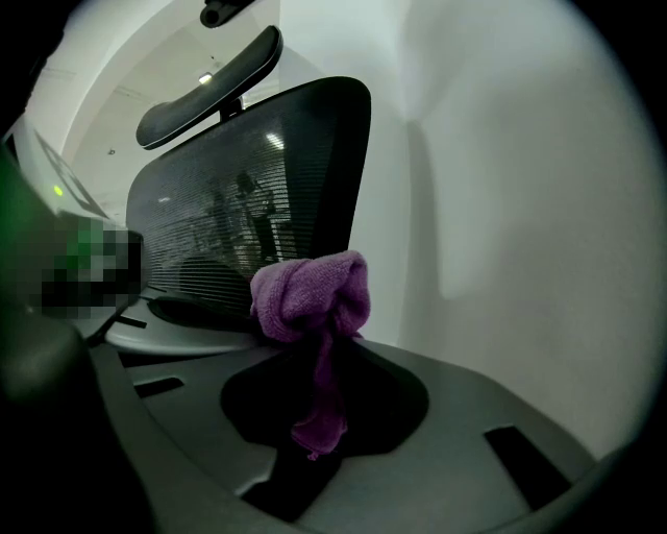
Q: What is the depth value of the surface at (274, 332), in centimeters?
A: I'd say 8.6 centimeters.
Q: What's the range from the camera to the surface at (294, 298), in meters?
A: Roughly 0.089 meters.
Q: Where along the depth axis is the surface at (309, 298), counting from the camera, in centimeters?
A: 9.0 centimeters or so.
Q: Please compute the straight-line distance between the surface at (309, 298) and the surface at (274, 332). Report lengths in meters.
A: Around 0.029 meters.
